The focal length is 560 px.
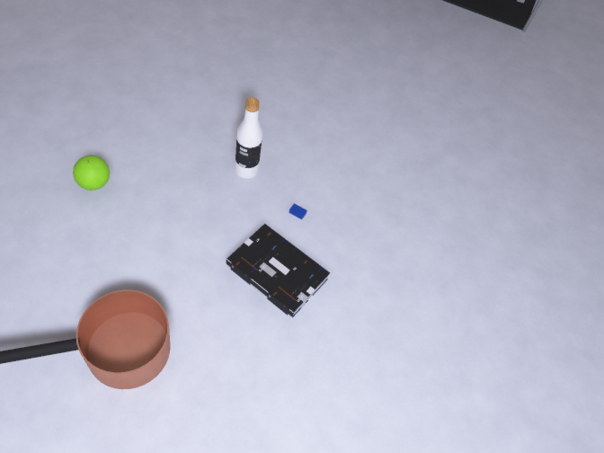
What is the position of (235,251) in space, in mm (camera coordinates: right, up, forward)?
(-150, -55, 1246)

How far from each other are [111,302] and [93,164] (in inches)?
13.84

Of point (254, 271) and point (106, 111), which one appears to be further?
point (106, 111)

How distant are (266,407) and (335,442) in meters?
0.15

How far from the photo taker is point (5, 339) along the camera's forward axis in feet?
3.58

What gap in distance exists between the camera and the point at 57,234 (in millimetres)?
1240

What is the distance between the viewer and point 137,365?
1.10 metres

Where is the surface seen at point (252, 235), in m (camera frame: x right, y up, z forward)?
(-0.114, -0.022, 1.275)

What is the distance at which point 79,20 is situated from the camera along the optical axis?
1653 mm

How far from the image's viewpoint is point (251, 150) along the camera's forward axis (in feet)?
4.33

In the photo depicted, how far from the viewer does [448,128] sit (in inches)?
63.13

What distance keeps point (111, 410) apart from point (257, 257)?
0.43 m

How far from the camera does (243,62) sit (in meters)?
1.64

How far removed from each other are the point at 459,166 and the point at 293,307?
0.65 meters

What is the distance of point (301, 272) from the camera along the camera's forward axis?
1.24 metres

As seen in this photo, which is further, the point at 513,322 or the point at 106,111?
the point at 106,111

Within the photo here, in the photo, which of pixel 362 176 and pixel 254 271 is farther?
pixel 362 176
